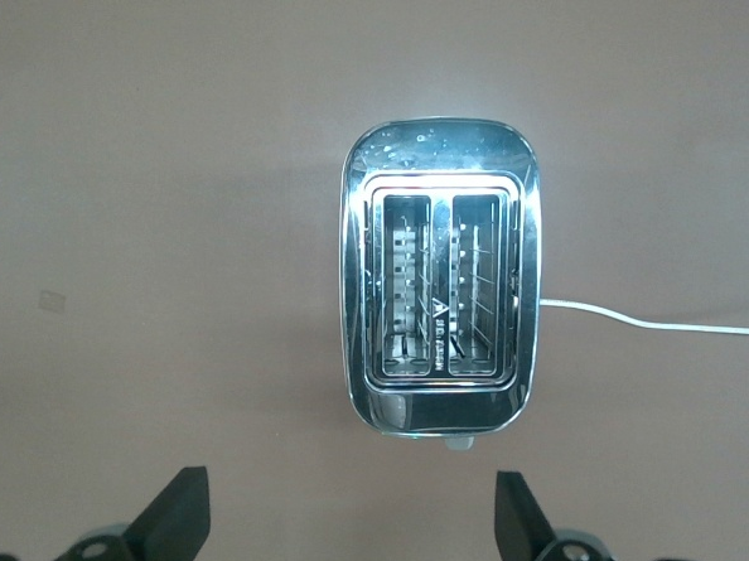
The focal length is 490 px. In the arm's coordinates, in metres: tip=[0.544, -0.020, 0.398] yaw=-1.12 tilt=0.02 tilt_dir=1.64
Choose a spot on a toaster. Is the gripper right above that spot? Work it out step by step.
Toaster: at (439, 277)
Going straight down, the gripper lands at: (377, 348)
Gap right in the image ≈ 0.049 m
Gap up in the image ≈ 0.055 m
Image right, in the arm's axes = (cos(yaw), sin(yaw)) = (cos(-1.12), sin(-1.12)) = (0.436, -0.900)
Image up, in the arm's axes = (-sin(yaw), cos(yaw)) = (0.900, 0.436)
Move = gap right × image right + gap up × image up = 0.049 × (0.436, -0.900) + 0.055 × (0.900, 0.436) = (0.071, -0.020) m
Goal = tip + move = (0.544, -0.020) + (0.071, -0.020) = (0.615, -0.040) m
Distance to move = √(0.071² + (-0.020)²) = 0.074 m
Lined up (within 0.02 m)? 0.074 ≥ 0.02, so no
